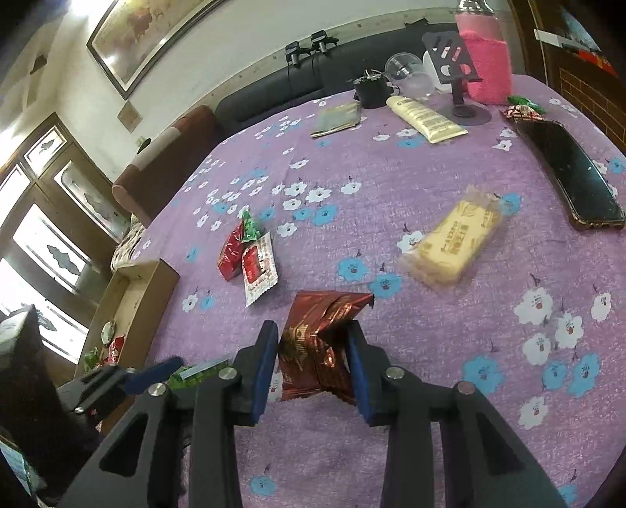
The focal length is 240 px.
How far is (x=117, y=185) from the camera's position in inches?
37.37

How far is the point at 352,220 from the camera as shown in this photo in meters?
0.20

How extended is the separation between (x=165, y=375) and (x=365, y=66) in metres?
1.40

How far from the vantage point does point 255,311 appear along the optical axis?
190 mm

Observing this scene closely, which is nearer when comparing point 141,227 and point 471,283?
point 471,283

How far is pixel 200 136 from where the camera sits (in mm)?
1396

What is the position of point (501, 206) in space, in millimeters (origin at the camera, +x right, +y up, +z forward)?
(145, 45, 137)

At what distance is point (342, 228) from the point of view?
0.658ft

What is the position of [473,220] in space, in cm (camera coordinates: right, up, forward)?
(11.2, 3.0, 13.7)

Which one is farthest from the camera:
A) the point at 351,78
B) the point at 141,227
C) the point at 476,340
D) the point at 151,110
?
the point at 141,227

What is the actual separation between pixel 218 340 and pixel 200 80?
1978 mm

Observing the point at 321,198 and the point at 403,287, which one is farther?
the point at 321,198

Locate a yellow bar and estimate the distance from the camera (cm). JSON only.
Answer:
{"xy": [456, 242], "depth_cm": 13.4}

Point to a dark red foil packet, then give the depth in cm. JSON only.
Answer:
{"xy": [319, 344], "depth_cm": 10.2}

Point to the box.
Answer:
[137, 296]

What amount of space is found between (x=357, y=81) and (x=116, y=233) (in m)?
3.36

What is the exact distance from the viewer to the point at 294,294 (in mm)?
183

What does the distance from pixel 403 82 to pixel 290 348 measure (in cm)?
42.6

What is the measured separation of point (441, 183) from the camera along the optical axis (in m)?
0.18

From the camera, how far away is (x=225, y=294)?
8.60 inches
